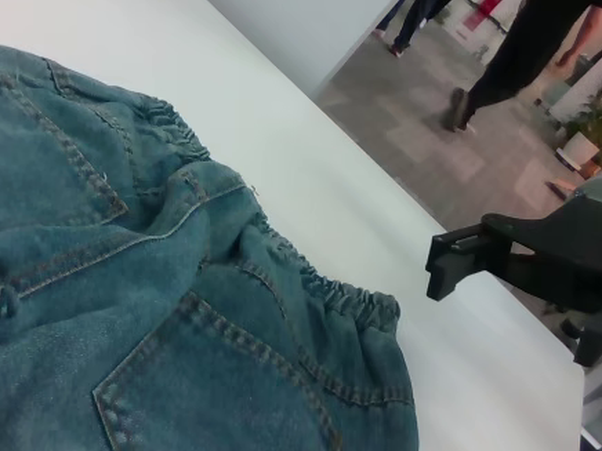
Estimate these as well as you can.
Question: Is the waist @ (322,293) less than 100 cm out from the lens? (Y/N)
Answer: Y

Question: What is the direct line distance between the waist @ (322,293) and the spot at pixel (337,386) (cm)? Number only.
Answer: 7.0

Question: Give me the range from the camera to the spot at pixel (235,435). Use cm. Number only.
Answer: 37.3

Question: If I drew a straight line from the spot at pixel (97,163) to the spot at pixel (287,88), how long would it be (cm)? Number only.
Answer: 41.4

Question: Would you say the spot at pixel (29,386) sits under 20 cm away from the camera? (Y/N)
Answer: N

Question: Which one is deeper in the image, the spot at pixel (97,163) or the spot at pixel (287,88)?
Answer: spot at pixel (287,88)

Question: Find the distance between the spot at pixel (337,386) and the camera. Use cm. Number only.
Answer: 45.4

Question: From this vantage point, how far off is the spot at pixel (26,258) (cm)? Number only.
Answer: 32.1

